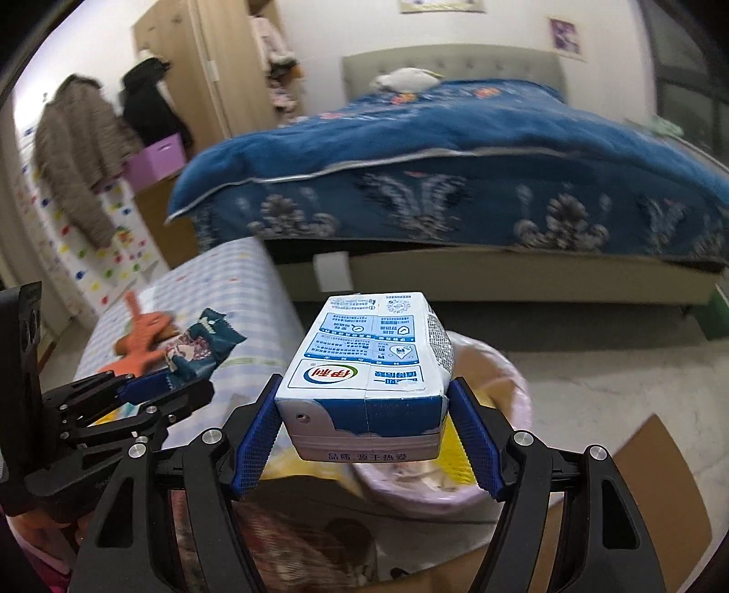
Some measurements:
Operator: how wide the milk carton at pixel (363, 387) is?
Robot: I'd estimate 6.8 cm.
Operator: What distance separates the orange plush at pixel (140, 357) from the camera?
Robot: 28.4 cm or so.
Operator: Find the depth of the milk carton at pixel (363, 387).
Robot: It's 10.4 cm away.
